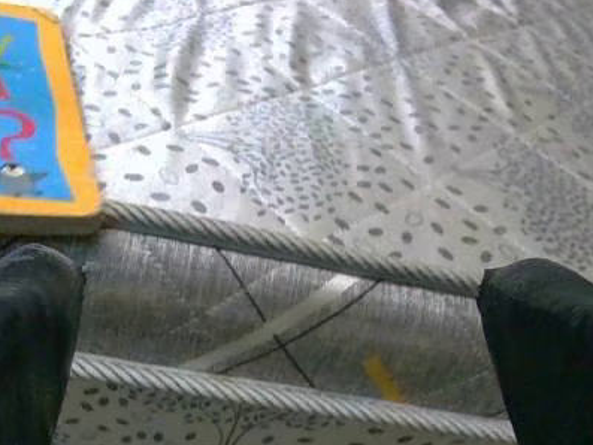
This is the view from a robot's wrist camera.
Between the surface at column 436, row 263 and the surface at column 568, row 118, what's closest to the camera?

the surface at column 436, row 263

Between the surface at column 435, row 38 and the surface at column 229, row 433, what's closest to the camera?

the surface at column 229, row 433

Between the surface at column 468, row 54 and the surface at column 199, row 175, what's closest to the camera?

the surface at column 199, row 175

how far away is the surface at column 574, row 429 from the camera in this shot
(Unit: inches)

3.0 inches

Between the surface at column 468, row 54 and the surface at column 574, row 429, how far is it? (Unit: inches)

17.4 inches

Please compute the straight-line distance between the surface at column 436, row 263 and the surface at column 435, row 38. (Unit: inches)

10.2 inches

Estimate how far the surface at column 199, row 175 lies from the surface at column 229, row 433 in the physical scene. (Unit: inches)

5.0 inches

